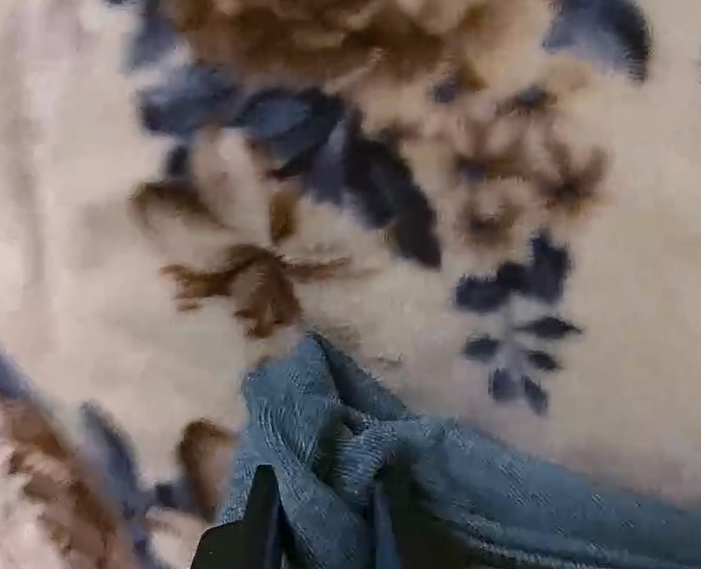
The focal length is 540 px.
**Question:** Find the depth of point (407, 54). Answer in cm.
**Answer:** Roughly 9.2 centimeters.

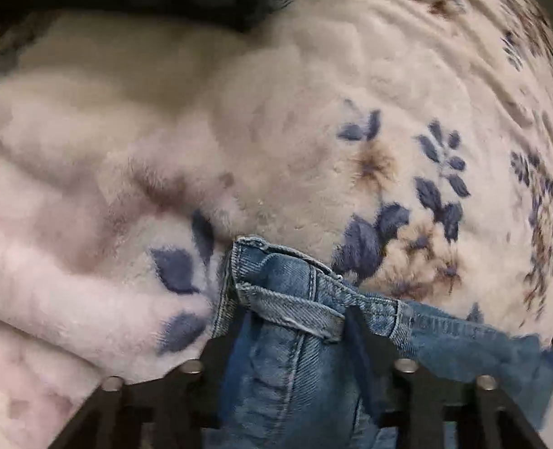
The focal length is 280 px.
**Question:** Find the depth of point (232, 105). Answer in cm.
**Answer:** Roughly 12.0 centimeters.

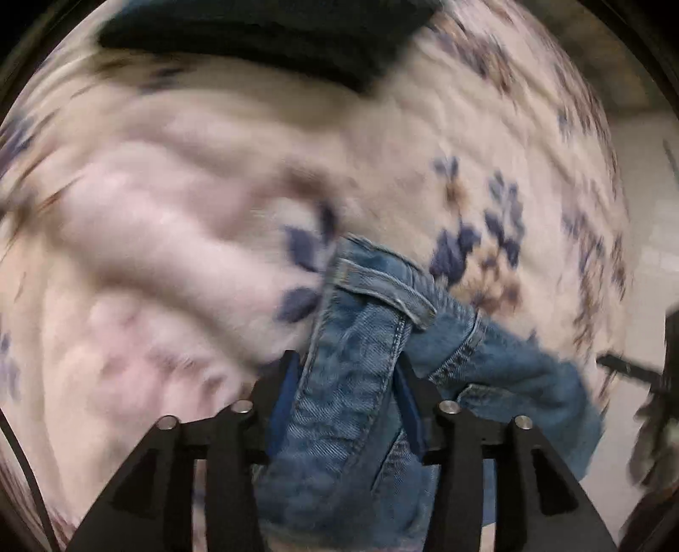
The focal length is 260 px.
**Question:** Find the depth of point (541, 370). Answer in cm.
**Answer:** Roughly 14.6 centimeters.

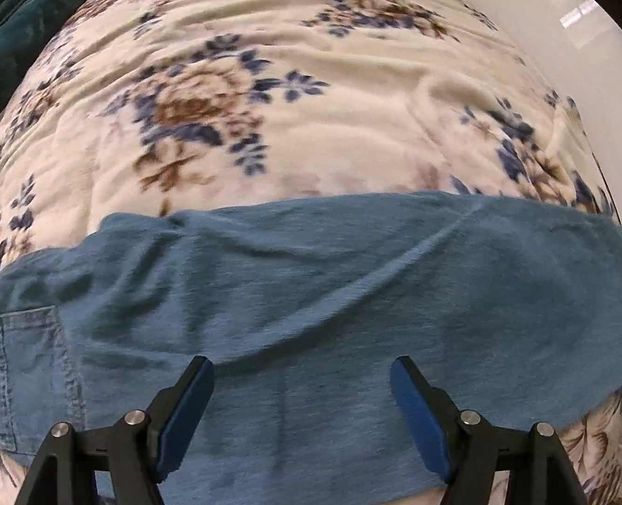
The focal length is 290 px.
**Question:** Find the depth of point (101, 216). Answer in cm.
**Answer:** Roughly 17.3 centimeters.

